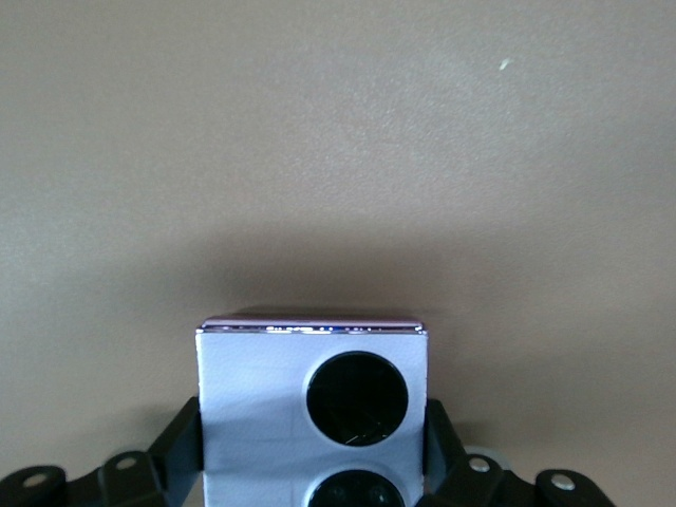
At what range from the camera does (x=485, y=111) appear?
133 mm

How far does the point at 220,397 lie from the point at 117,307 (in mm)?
52

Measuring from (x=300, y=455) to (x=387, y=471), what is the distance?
0.029 meters

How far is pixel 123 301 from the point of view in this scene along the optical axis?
148mm

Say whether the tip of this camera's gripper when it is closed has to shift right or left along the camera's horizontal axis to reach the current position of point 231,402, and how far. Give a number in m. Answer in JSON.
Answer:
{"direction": "left", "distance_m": 0.026}

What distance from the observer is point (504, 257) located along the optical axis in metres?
0.138

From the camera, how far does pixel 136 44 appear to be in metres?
0.136

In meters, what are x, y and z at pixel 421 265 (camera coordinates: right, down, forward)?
(0.028, 0.003, 0.140)

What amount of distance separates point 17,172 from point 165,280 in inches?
2.55

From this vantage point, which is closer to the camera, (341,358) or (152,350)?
(341,358)

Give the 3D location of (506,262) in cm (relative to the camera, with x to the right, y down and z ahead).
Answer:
(5.6, 0.1, 13.8)

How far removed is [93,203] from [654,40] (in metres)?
0.193

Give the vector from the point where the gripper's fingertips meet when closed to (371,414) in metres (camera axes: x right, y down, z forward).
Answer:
(0.020, -0.012, -0.034)

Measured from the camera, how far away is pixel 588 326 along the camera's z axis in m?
0.139

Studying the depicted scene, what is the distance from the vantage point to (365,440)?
132mm

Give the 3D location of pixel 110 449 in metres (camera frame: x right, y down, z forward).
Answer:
(-0.089, 0.074, 0.156)

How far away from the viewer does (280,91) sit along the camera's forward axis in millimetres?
136

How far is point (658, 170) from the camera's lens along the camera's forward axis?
0.432 feet

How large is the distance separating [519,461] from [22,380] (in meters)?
0.188

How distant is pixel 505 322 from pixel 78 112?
0.165 m

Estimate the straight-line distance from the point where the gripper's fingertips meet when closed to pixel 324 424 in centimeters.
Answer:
3.4

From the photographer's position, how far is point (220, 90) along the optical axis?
0.137m
